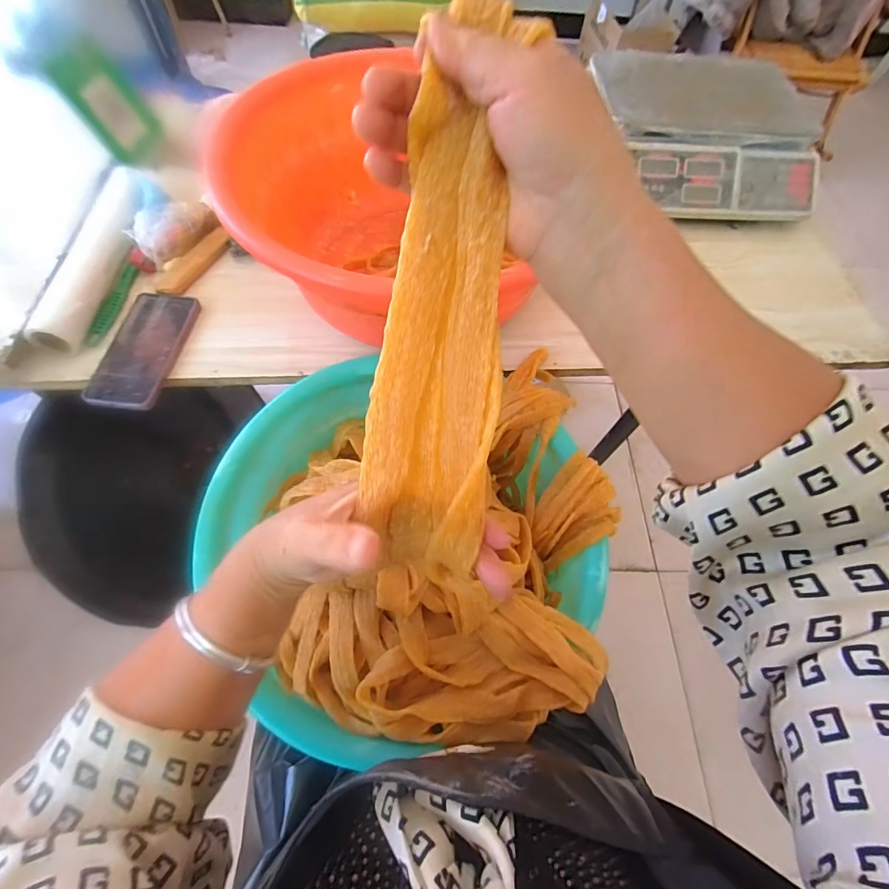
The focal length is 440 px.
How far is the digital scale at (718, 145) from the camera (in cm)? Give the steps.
Edges: (614, 120), (818, 120)
Actual size across the line of sight ~ 33.7 cm
Size in pixels = 818 - 614 = 204 px
Depth = focal length * actual size / size in pixels = 440 * 33.7 / 204 = 72.7 cm
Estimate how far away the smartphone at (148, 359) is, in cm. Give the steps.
Edges: (176, 295), (112, 408)
Actual size across the line of sight ~ 15.2 cm
Size in pixels = sqrt((176 - 112)**2 + (408 - 295)**2) = 130 px
Depth = focal length * actual size / size in pixels = 440 * 15.2 / 130 = 51.4 cm
